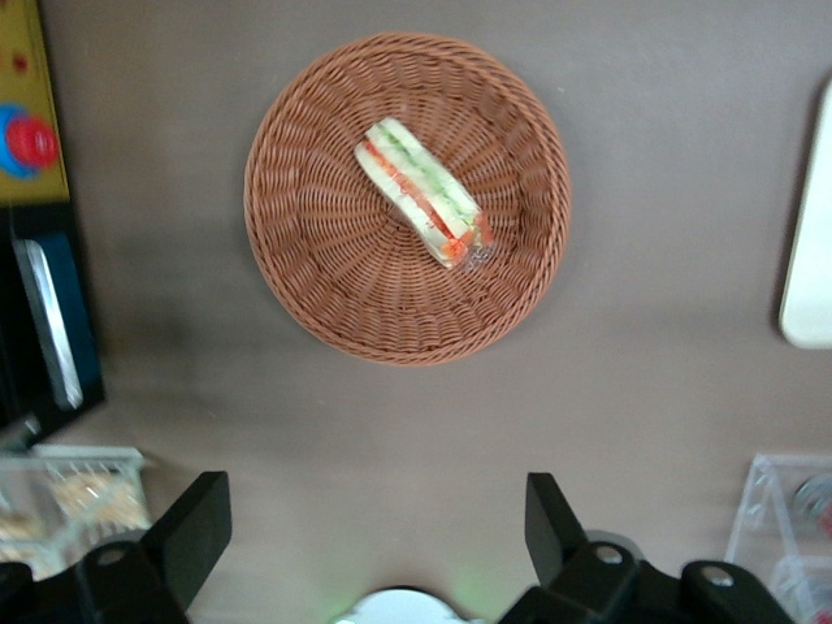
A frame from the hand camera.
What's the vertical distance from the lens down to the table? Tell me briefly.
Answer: It's 50.9 centimeters up.
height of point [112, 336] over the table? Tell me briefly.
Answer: Its height is 0.0 centimeters.
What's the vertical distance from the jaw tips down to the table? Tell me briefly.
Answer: The tips are 37.3 centimeters up.
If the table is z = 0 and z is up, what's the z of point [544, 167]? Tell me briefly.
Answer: Its height is 5.0 centimeters.
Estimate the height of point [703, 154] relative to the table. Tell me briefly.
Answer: It's 0.0 centimeters up.
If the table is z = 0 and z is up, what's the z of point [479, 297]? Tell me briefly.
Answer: It's 2.0 centimeters up.
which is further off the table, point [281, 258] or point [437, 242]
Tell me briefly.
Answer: It's point [437, 242].
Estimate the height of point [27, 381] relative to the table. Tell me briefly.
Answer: Its height is 12.6 centimeters.
